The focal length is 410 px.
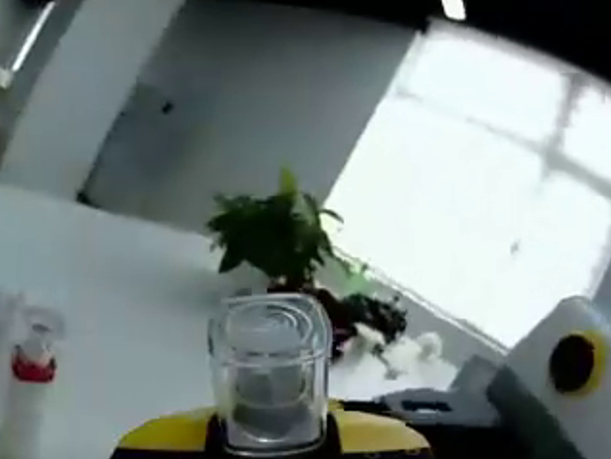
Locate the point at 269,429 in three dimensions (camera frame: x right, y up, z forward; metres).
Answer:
(-0.007, -0.047, 0.088)

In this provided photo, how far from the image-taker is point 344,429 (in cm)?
9.4

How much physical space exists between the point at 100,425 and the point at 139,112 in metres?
3.393

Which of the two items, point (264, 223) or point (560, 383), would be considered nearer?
point (560, 383)

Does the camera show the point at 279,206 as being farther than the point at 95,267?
Yes

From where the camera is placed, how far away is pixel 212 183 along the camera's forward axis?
287.1 cm

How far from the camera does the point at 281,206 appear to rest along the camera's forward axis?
1079 millimetres

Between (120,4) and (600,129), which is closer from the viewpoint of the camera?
(600,129)

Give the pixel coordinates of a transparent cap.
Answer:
[269,390]

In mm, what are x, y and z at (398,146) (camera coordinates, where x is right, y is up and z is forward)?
(577, 503, 2419)

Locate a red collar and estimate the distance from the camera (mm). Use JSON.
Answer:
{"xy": [33, 371], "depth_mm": 251}

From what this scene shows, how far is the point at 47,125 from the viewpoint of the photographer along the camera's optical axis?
2255mm

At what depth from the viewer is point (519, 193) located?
207.9 cm

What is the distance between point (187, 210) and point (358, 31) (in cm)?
181.3

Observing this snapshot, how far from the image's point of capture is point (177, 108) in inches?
122.87

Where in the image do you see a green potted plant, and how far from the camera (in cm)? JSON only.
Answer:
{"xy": [275, 233], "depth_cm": 104.8}

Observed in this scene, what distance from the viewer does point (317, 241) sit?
1062 millimetres

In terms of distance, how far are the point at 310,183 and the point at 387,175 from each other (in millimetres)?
497

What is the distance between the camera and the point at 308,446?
9.1cm

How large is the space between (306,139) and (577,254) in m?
1.833
